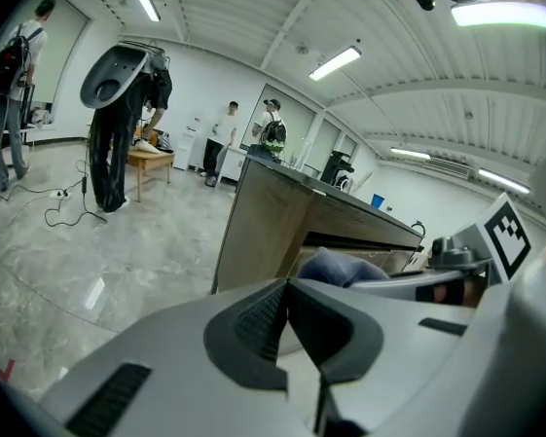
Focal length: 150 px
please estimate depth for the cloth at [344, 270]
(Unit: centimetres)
Roughly 11.7 centimetres from the viewpoint.

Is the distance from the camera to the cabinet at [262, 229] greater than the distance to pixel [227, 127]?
nope

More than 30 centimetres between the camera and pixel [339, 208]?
nope

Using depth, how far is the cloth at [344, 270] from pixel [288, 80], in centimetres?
Roughly 416.1 centimetres.

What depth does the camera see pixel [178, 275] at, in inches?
I'd say 30.8 inches.

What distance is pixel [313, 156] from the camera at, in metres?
That's 3.995 metres.

